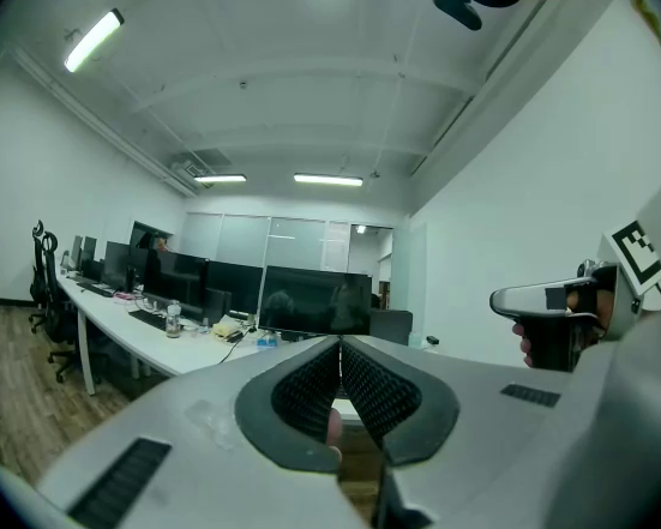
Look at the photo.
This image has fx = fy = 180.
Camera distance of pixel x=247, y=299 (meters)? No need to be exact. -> Pixel x=247, y=299 lies at roughly 1.29 meters from the camera.
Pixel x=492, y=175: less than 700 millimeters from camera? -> no
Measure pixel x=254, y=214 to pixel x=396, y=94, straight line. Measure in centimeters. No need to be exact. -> Pixel x=254, y=214 and pixel x=396, y=94 are 326 centimeters apart.
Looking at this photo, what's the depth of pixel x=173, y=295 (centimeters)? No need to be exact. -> From the lens, pixel x=173, y=295 is about 100 centimeters away.
